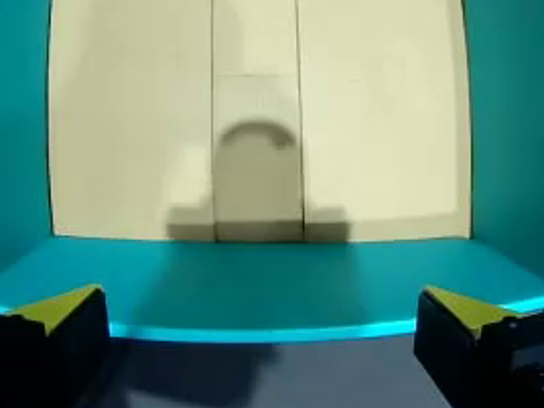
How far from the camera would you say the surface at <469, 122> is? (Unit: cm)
32.8 centimeters
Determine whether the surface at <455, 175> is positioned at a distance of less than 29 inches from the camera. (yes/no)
Yes
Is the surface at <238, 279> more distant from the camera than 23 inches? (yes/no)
No
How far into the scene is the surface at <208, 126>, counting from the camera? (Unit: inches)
12.8 inches
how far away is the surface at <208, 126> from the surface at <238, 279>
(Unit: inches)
4.8 inches
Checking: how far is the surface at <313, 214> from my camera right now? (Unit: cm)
33.6 centimeters
